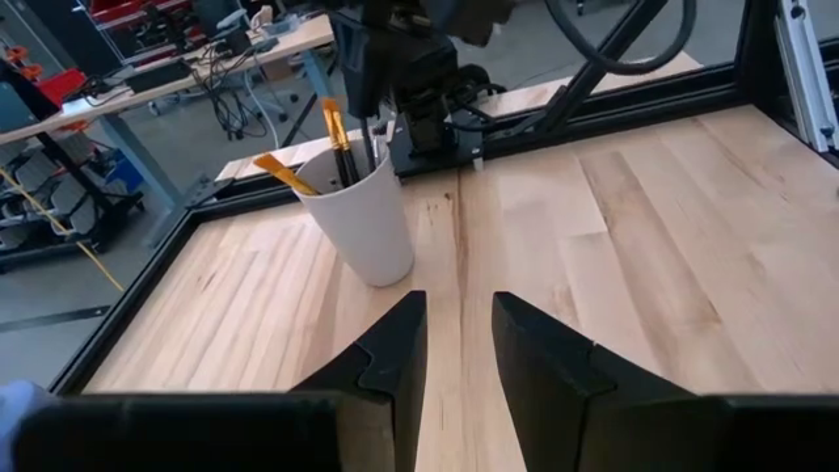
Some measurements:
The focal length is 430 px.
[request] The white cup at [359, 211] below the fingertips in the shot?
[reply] No.
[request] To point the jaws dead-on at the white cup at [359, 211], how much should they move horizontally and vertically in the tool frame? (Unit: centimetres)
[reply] It's 6.2 centimetres left and 4.0 centimetres down.
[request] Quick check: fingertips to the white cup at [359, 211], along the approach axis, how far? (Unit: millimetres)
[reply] Roughly 232 millimetres ahead of the tips.
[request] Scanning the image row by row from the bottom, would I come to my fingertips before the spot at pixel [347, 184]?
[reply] Yes.
